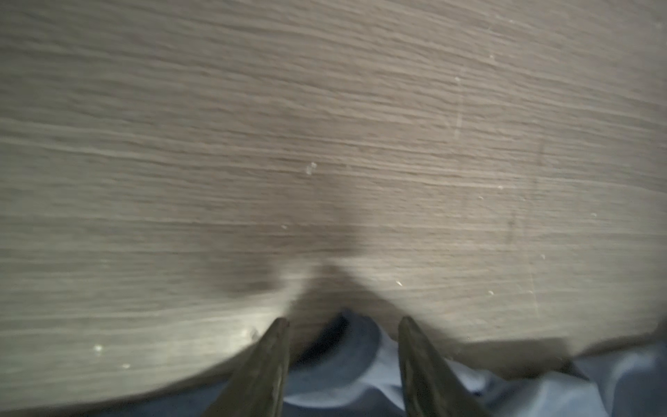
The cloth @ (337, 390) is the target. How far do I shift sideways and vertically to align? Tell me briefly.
Jog 0 millimeters to the right and 37 millimeters down.

